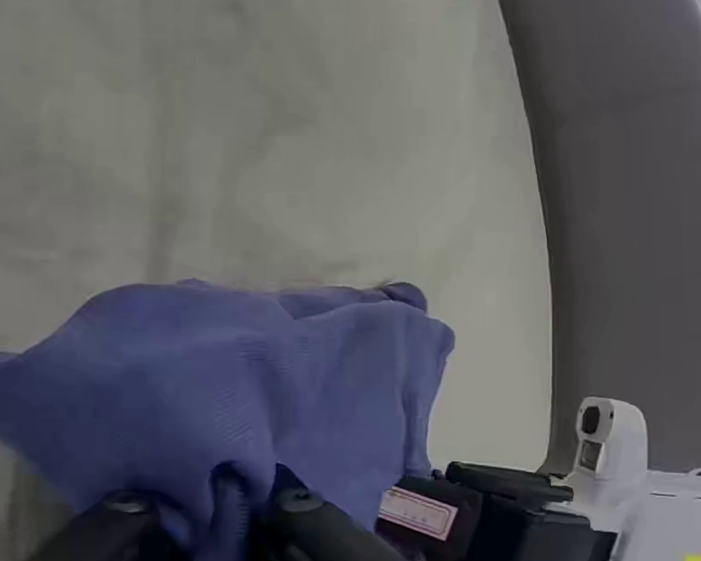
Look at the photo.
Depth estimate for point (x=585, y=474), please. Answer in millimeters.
247 mm

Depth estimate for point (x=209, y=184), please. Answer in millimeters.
184 mm

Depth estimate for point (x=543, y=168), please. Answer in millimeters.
1081 mm

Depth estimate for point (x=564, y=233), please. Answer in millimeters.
1045 mm

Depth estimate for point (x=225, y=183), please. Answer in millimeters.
193 mm

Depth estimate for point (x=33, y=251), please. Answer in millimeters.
119 mm

